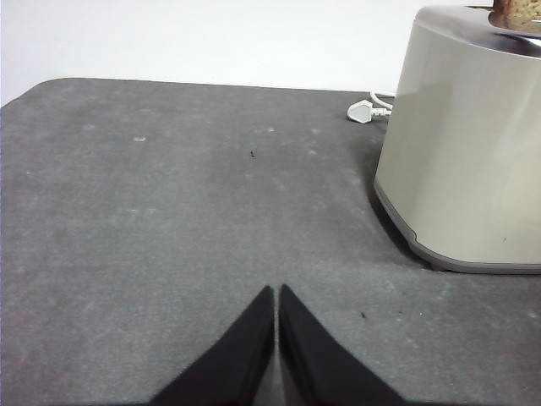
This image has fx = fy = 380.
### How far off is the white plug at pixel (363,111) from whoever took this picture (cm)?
59.6

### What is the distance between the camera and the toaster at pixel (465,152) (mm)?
260

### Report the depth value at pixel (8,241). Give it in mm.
316

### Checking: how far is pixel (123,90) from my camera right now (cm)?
64.6

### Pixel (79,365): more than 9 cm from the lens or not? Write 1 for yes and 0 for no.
1

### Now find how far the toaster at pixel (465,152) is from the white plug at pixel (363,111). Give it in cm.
35.4

